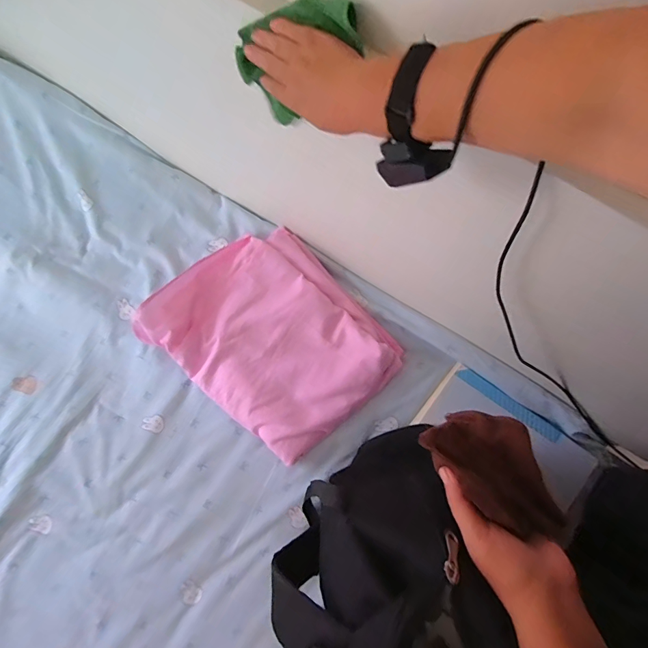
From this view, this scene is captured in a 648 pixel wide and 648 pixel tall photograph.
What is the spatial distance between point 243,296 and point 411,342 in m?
0.33

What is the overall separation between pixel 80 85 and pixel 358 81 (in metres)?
0.76

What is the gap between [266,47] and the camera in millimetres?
410

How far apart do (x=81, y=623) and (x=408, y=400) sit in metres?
0.71

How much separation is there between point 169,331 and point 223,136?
0.41 metres

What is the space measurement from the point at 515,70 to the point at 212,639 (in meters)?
0.88

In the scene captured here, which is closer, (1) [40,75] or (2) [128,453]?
(2) [128,453]

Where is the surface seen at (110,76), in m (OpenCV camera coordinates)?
(-0.424, -0.490, 0.760)

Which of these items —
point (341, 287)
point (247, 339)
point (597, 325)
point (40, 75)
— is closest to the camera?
point (597, 325)

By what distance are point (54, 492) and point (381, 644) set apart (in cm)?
69.2

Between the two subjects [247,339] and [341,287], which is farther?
[341,287]

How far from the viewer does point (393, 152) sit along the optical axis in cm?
34.2

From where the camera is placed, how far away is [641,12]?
0.649 feet

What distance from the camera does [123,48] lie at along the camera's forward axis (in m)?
0.71

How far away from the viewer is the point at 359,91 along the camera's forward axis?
342mm

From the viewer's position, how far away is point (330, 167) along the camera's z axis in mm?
774

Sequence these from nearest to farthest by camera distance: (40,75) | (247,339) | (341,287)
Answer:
(247,339), (341,287), (40,75)

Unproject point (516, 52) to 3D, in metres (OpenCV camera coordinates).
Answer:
(0.117, -0.165, 0.234)

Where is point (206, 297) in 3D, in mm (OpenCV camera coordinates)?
(-215, -48, 698)

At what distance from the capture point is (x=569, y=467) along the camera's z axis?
68.0 centimetres

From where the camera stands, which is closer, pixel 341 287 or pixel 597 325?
pixel 597 325

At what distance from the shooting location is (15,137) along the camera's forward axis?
0.83 metres

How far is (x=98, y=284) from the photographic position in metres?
0.79
